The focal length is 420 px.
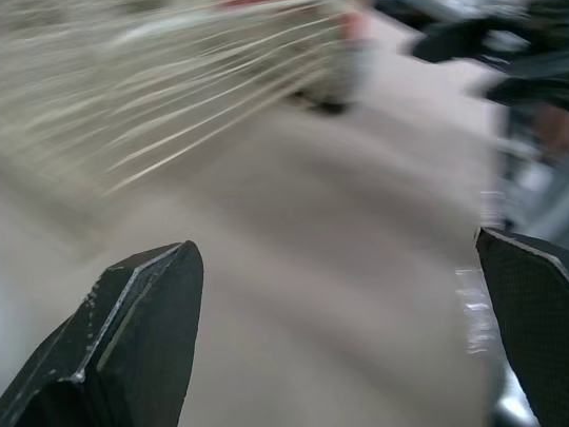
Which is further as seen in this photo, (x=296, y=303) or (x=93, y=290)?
(x=296, y=303)

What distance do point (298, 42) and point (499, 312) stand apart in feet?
1.048

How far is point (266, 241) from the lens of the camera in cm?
24.0

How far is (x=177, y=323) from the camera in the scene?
7.8 cm

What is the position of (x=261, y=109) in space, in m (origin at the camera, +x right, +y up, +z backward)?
(-0.019, 0.090, -0.360)

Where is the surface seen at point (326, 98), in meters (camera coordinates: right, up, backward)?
(0.039, 0.106, -0.385)

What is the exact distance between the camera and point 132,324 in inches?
2.44

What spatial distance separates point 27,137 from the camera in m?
0.240

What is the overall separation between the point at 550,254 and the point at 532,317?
1.2 cm

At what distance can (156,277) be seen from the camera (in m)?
0.072

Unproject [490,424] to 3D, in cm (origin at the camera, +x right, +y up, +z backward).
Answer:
(10.0, -10.2, -19.4)

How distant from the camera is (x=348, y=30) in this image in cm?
35.8

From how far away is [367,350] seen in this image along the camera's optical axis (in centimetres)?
20.3

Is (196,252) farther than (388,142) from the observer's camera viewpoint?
No

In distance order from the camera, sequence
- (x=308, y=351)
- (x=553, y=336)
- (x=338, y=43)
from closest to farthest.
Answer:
(x=553, y=336)
(x=308, y=351)
(x=338, y=43)

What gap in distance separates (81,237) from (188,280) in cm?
13.7

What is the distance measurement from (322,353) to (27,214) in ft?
0.509

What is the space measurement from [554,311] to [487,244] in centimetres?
2.8

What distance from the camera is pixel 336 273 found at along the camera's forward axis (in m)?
0.238

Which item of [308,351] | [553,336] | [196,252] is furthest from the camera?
[308,351]

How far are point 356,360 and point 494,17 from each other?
272 millimetres

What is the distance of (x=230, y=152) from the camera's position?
11.57 inches

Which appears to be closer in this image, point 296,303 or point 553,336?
point 553,336
